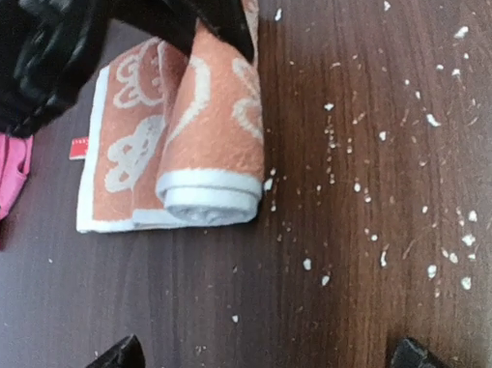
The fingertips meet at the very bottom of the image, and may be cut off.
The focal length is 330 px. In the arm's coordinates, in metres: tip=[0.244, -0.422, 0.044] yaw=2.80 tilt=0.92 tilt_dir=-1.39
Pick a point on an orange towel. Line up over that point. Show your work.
Orange towel: pixel (175, 160)
Going straight down, the gripper lands at: (309, 349)
Error right in the image ≈ -0.030 m
Error up in the image ≈ 0.069 m
Image right, in the arm's axes = (cos(yaw), sin(yaw)) = (cos(2.80), sin(2.80)) = (-0.942, 0.335)
Image up, in the arm's axes = (-sin(yaw), cos(yaw)) = (-0.335, -0.942)
Move = error right × image right + error up × image up = -0.030 × (-0.942, 0.335) + 0.069 × (-0.335, -0.942) = (0.005, -0.075) m
Goal = tip + move = (0.244, -0.422) + (0.005, -0.075) = (0.249, -0.497) m
Distance to move = √(0.005² + (-0.075)²) = 0.075 m
Lined up already (within 0.02 m)? 0.075 ≥ 0.02, so no
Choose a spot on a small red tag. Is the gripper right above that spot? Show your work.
Small red tag: pixel (78, 151)
Going straight down, the gripper lands at: (309, 349)
Error right in the image ≈ -0.212 m
Error up in the image ≈ 0.139 m
Image right, in the arm's axes = (cos(yaw), sin(yaw)) = (cos(2.80), sin(2.80)) = (-0.942, 0.335)
Image up, in the arm's axes = (-sin(yaw), cos(yaw)) = (-0.335, -0.942)
Move = error right × image right + error up × image up = -0.212 × (-0.942, 0.335) + 0.139 × (-0.335, -0.942) = (0.153, -0.202) m
Goal = tip + move = (0.244, -0.422) + (0.153, -0.202) = (0.397, -0.624) m
Distance to move = √(0.153² + (-0.202)²) = 0.253 m
Lined up (within 0.02 m)? 0.253 ≥ 0.02, so no
